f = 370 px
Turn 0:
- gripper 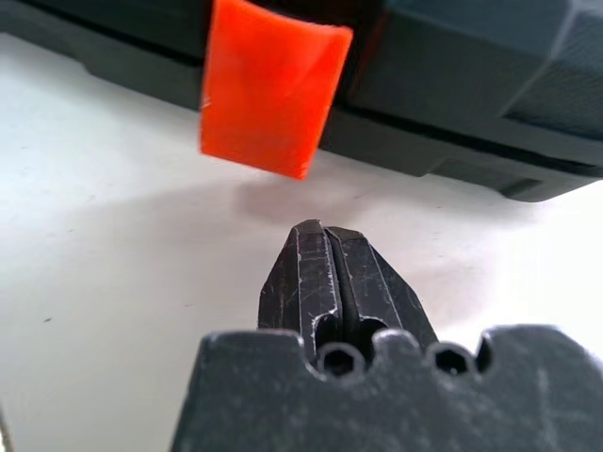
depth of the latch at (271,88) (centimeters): 7.8
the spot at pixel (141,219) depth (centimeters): 11.5
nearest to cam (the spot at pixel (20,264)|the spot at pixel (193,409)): spot at pixel (193,409)
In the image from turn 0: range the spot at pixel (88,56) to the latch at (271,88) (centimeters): 6.7
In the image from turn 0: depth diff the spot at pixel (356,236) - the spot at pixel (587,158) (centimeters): -2.1
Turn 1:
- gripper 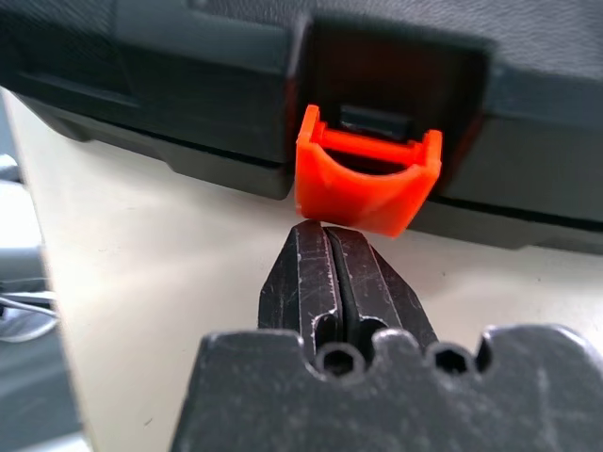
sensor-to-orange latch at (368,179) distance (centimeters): 7.0
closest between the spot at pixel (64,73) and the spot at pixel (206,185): spot at pixel (64,73)
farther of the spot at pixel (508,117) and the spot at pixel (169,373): spot at pixel (169,373)
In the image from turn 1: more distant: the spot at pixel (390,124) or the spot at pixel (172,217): spot at pixel (172,217)
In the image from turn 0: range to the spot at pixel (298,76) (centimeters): 7.7
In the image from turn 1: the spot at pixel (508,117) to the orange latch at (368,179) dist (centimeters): 2.6
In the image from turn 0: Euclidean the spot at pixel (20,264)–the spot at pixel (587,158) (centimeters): 16.4
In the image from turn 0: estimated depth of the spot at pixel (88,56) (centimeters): 10.8
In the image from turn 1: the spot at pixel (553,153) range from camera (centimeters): 7.0
